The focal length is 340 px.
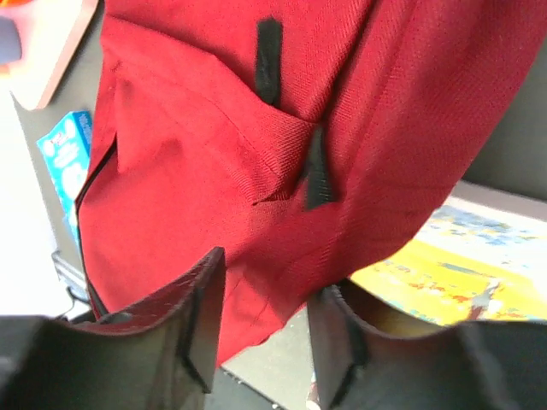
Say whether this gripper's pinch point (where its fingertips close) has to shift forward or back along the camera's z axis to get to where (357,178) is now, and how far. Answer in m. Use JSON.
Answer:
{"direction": "back", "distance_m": 0.041}

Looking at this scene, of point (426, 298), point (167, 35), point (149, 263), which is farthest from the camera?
point (149, 263)

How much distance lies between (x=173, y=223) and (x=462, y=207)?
0.174m

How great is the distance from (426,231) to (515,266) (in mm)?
38

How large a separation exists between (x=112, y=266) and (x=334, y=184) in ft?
0.749

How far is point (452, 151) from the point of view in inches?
4.35

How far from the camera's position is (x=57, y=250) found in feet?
2.555

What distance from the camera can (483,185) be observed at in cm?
16.6

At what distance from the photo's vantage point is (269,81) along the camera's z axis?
0.147 metres

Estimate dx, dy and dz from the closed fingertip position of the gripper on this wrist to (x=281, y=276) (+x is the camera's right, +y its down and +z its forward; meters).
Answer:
(0.007, 0.005, -0.025)

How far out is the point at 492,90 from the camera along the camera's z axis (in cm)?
10.6

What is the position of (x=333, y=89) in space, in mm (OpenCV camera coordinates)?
(23, -44, 125)

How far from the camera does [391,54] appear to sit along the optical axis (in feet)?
0.338

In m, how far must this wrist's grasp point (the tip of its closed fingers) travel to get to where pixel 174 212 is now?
0.102

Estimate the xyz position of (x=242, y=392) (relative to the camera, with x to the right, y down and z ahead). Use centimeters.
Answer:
(-3.6, 21.6, 38.8)

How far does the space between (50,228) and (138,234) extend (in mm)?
655

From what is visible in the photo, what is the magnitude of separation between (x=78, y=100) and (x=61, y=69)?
42 mm

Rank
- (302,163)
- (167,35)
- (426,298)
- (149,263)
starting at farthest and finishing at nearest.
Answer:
1. (149,263)
2. (167,35)
3. (426,298)
4. (302,163)

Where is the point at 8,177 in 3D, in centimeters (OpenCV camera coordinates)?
(-55.2, -6.4, 69.1)

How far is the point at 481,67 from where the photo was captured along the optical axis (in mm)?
102

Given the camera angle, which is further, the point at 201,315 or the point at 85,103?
the point at 85,103

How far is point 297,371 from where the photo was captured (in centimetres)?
31.1

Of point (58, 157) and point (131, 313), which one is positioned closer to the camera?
point (131, 313)

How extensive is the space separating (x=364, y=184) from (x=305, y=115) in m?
0.042

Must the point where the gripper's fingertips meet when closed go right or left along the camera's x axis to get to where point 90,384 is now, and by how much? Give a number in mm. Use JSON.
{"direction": "left", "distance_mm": 17}

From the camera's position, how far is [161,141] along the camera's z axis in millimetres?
238
